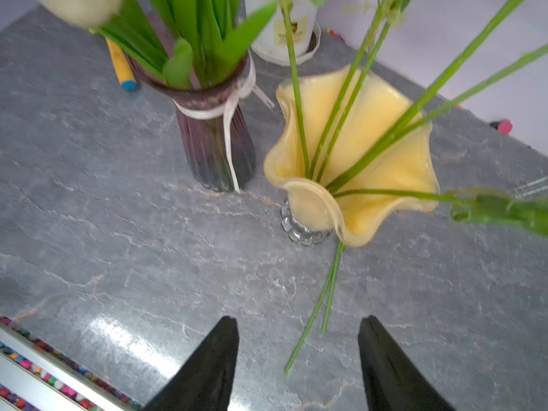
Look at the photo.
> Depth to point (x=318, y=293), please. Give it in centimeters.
35.6
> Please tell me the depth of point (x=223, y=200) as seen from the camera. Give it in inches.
15.4
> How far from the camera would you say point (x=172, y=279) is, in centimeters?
35.3
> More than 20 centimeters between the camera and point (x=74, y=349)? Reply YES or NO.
YES.
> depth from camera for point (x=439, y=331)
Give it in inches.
13.7
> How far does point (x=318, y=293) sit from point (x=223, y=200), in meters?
0.205
